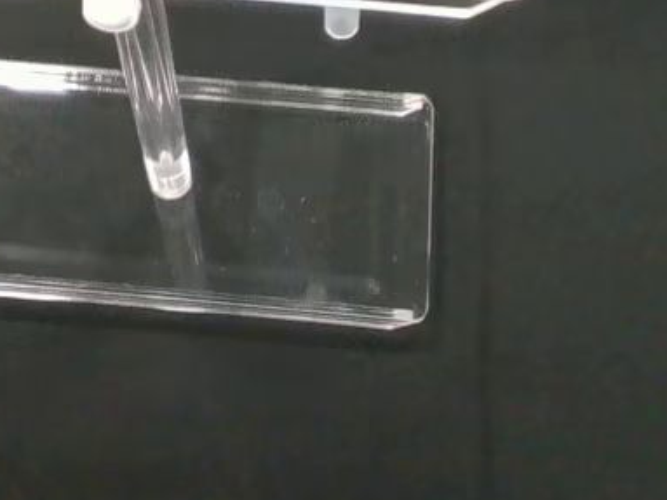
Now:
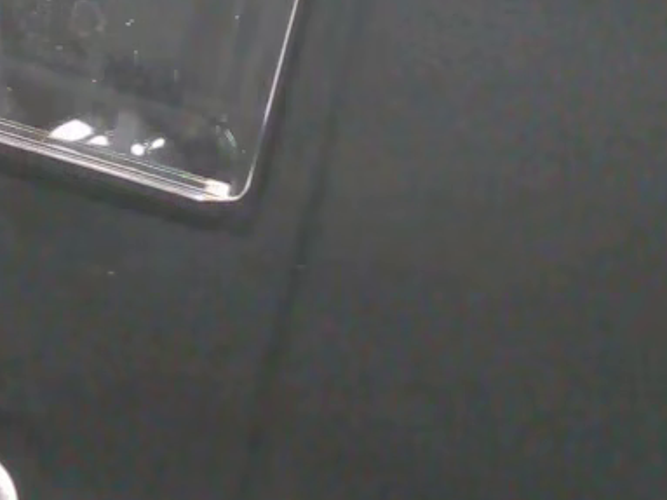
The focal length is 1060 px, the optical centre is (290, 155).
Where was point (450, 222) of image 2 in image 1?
[607, 306]
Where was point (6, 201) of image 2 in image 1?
[237, 358]
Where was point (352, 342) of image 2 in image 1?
[548, 423]
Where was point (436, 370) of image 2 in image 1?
[628, 435]
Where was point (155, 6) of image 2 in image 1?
[320, 181]
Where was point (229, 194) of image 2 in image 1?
[413, 318]
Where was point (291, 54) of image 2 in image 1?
[437, 196]
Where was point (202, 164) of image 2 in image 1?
[386, 298]
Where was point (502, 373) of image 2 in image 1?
out of view
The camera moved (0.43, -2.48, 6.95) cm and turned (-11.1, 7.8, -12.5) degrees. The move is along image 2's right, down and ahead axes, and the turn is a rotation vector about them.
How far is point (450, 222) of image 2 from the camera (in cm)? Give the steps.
Match in image 1: (607, 306)
Lens distortion: small
With the camera's turn undone = (607, 306) rotated by (11.1, -7.8, 12.5) degrees = (436, 146)
Parallax in y = 146 − 222 = -76 px
Pixels from centre = 146 − 155 = -9 px
Depth = (focal length × move down − pixels from centre × move ahead) ÷ parallax = (1060 × (-2.48) − (-9) × 6.95) ÷ (-76) = (-2628.8 − (-62.55)) ÷ (-76) = -2566.25 ÷ (-76) = 33.8 cm
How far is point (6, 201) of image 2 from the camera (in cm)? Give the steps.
Match in image 1: (237, 358)
Lens distortion: small
With the camera's turn undone = (237, 358) rotated by (11.1, -7.8, 12.5) degrees = (73, 121)
Parallax in y = 121 − 201 = -80 px
Pixels from centre = 121 − 155 = -34 px
Depth = (focal length × move down − pixels from centre × move ahead) ÷ parallax = (1060 × (-2.48) − (-34) × 6.95) ÷ (-80) = (-2628.8 − (-236.3)) ÷ (-80) = -2392.5 ÷ (-80) = 29.9 cm
